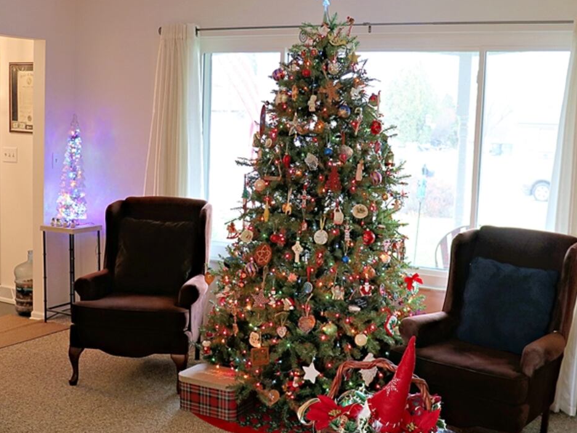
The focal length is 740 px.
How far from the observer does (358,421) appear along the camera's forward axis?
95.7 inches

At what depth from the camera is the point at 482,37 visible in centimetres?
459

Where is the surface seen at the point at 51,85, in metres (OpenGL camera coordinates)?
(-1.88, 1.04, -5.89)

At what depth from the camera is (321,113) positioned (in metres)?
3.97

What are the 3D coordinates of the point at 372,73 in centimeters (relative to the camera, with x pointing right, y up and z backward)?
(57, 97, -502)

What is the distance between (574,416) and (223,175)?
9.62ft

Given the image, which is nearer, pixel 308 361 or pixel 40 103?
pixel 308 361

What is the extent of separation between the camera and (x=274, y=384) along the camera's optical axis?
4048mm

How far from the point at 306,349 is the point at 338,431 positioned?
1516 mm

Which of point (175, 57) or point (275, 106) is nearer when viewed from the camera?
point (275, 106)

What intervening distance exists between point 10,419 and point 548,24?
12.4 feet

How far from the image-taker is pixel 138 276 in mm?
4888

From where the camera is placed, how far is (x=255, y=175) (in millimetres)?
4169

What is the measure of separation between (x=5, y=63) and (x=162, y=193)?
199 centimetres

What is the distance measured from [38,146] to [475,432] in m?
3.90

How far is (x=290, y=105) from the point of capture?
13.2 feet

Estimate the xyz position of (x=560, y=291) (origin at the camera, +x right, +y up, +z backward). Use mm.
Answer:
(1438, -393, -3910)

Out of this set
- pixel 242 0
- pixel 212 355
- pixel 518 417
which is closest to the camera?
pixel 518 417

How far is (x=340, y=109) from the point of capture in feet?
13.0

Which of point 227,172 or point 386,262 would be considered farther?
point 227,172

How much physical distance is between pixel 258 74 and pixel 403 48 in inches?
45.6

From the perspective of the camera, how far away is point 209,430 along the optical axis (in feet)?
13.0

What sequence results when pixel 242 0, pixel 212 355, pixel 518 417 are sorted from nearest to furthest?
pixel 518 417 → pixel 212 355 → pixel 242 0
